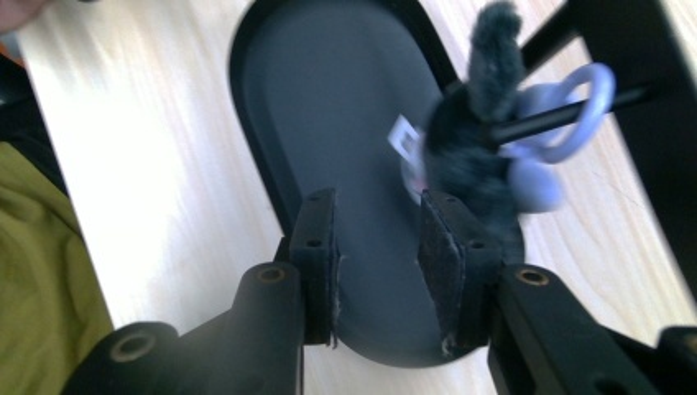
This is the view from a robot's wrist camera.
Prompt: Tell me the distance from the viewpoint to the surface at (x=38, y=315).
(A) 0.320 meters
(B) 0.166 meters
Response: A

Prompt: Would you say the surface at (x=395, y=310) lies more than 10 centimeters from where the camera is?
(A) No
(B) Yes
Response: B

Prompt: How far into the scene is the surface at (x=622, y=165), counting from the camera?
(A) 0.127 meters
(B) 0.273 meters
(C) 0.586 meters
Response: B

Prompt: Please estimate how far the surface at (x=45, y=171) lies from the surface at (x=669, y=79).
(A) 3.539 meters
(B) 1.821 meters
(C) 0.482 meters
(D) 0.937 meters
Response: C

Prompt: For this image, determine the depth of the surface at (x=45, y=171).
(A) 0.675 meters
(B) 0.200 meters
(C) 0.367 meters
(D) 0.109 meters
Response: C

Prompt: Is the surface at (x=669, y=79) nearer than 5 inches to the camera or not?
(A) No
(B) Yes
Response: B

